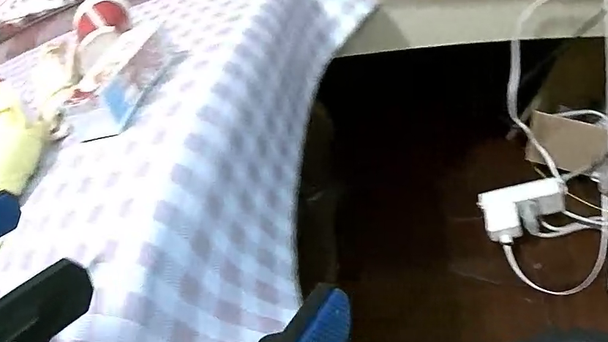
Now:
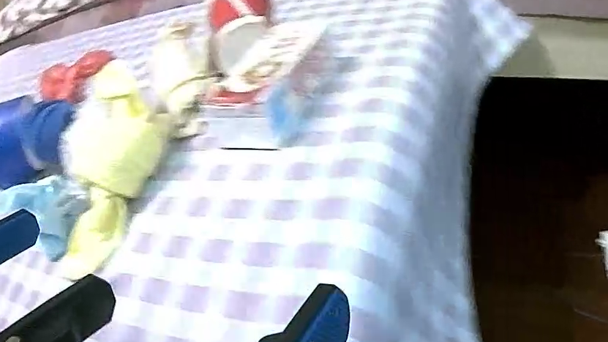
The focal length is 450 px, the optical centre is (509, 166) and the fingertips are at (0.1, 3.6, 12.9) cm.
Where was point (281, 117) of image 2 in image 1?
[119, 107]
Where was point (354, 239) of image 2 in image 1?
[160, 193]
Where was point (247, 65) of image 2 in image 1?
[98, 68]
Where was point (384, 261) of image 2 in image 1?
[178, 209]
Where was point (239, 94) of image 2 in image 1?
[87, 93]
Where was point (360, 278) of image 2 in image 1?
[159, 223]
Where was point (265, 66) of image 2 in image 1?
[109, 66]
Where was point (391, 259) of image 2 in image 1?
[184, 208]
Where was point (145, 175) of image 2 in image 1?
[28, 174]
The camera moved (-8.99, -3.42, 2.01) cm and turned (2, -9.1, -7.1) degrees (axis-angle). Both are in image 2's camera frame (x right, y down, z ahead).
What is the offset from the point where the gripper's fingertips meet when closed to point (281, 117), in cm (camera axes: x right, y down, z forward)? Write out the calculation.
Match in image 1: (119, 107)
Lens distortion: too large to triangulate
Estimated depth: about 24.7 cm
Right of the camera: about -13.8 cm
Down from the camera: about -2.9 cm
From the fingertips = (right, down, depth) - fingertips = (-13.8, -2.9, 24.7) - (0.1, 3.6, 12.9) = (-13.9, -6.5, 11.8) cm
Between the fingers? no
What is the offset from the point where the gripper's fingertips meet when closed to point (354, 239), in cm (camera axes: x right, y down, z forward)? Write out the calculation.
Match in image 1: (160, 193)
Lens distortion: too large to triangulate
Estimated depth: about 19.7 cm
Right of the camera: about -7.2 cm
Down from the camera: about 3.4 cm
From the fingertips = (right, down, depth) - fingertips = (-7.2, 3.4, 19.7) - (0.1, 3.6, 12.9) = (-7.3, -0.2, 6.8) cm
Between the fingers? no
